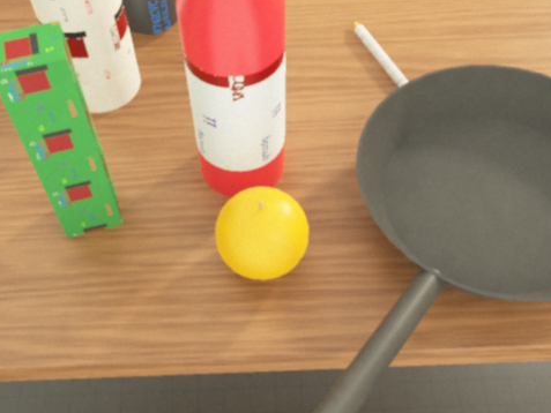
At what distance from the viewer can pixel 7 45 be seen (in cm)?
44.9

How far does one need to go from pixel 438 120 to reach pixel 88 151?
32.7cm

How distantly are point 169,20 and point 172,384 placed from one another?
2.186 feet

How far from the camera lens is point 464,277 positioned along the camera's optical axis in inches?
22.44

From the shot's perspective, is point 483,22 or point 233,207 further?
point 483,22

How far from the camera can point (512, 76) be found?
64.6 cm

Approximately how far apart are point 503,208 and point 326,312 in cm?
18.2

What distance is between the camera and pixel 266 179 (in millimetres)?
609

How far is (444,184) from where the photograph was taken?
62.2cm

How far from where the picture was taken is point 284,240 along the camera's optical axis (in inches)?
20.77

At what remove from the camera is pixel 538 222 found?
60.0 centimetres

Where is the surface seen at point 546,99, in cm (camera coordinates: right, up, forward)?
(24.5, 9.6, 64.3)

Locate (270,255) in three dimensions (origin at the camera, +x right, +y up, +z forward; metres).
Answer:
(-0.004, -0.037, 0.527)

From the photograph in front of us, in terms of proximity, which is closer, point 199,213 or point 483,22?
point 199,213

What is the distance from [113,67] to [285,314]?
27.8 centimetres

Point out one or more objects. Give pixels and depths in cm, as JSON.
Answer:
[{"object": "pen", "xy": [379, 54], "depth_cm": 70.6}, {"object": "pan", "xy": [481, 204], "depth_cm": 61.0}, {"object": "box", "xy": [54, 125], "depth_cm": 48.6}]

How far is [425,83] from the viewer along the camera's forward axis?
0.642 meters

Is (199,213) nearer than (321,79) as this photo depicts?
Yes
